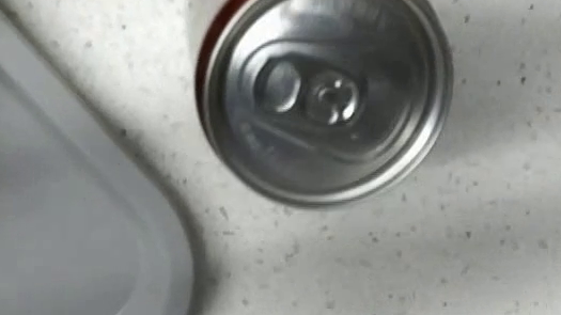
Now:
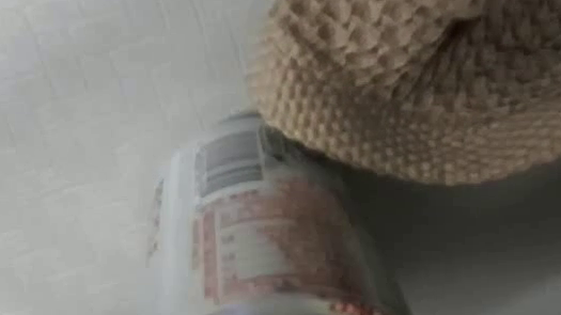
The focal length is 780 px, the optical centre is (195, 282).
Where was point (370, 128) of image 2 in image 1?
out of view
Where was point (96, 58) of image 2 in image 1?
out of view
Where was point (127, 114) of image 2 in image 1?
out of view
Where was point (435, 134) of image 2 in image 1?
out of view
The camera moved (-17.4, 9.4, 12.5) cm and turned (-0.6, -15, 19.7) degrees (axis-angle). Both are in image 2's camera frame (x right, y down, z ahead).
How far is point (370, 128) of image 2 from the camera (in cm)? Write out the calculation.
In image 1: out of view, so can't triangulate
Depth: about 17.7 cm
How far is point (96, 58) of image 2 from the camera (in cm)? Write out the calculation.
In image 1: out of view, so can't triangulate
Depth: about 20.0 cm
